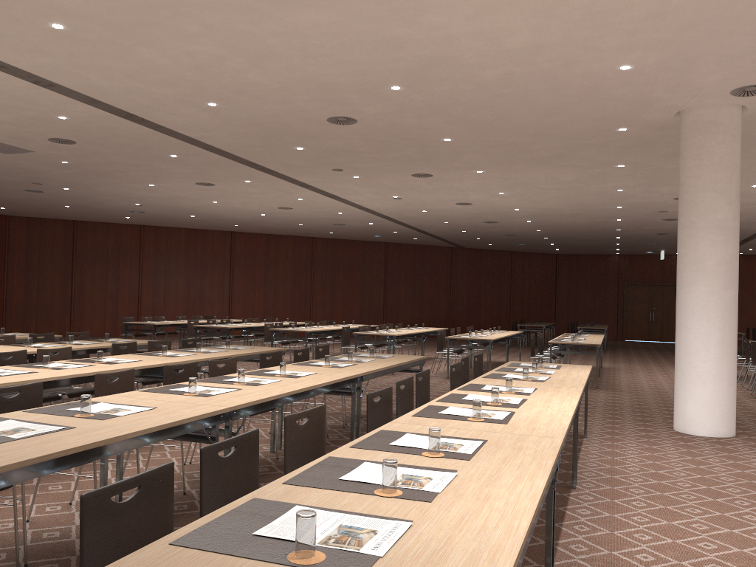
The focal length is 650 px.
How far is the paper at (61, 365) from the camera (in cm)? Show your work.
Opposite edges: (33, 364), (89, 366)
True size ≈ 51.7 cm
Size in the image = sqrt((89 - 33)^2 + (366 - 364)^2) = 56 px
Distance from the camera = focal length * true size / size in the image = 650 * 51.7 / 56 = 600.1 cm
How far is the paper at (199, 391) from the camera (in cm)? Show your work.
Opposite edges: (170, 388), (234, 391)
True size ≈ 46.9 cm
Size in the image = sqrt((234 - 170)^2 + (391 - 388)^2) = 64 px
Distance from the camera = focal length * true size / size in the image = 650 * 46.9 / 64 = 476.3 cm
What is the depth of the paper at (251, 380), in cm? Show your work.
Opposite edges: (222, 379), (277, 382)
True size ≈ 45.1 cm
Size in the image = sqrt((277 - 222)^2 + (382 - 379)^2) = 55 px
Distance from the camera = focal length * true size / size in the image = 650 * 45.1 / 55 = 533.0 cm
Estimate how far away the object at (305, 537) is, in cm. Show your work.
Opposite edges: (306, 509), (304, 559)
True size ≈ 13.4 cm
Size in the image = sqrt((306 - 304)^2 + (559 - 509)^2) = 50 px
Distance from the camera = focal length * true size / size in the image = 650 * 13.4 / 50 = 174.2 cm
